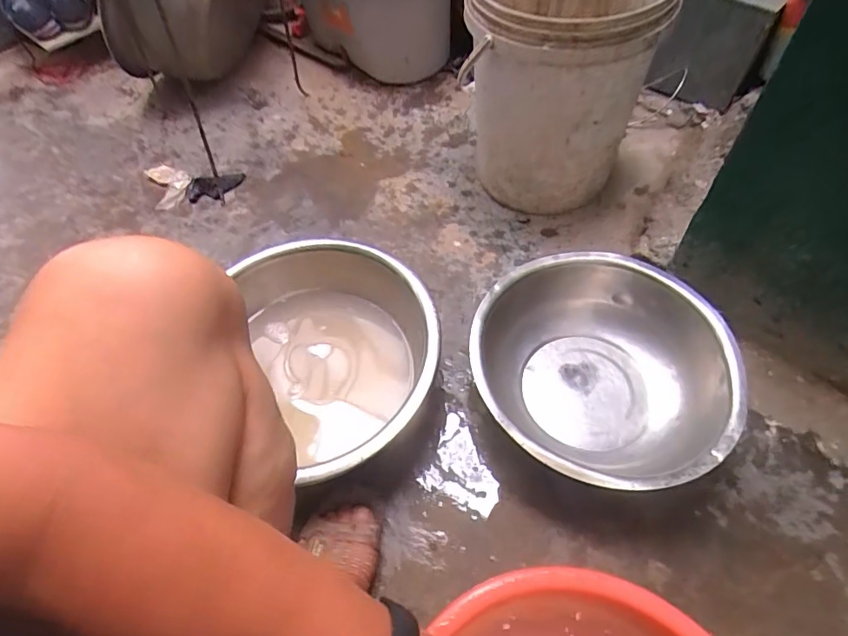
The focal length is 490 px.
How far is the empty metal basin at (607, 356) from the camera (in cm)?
68.1
